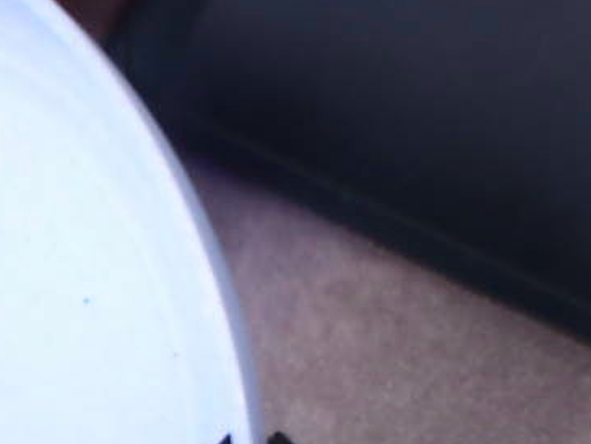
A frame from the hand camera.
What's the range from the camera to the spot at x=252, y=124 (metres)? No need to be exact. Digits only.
0.29
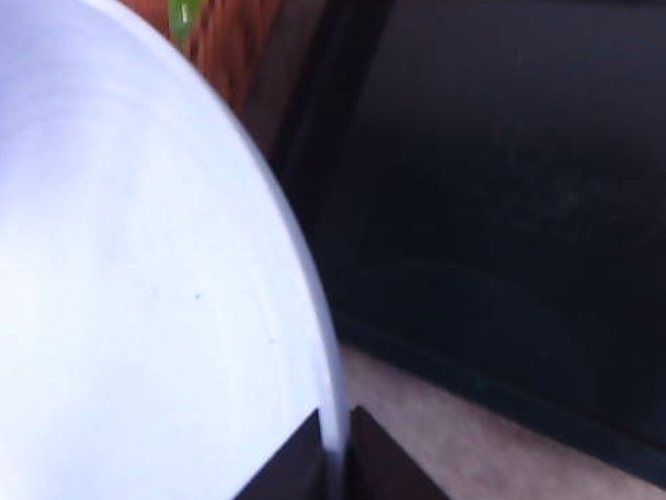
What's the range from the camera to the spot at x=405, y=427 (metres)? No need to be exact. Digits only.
0.23
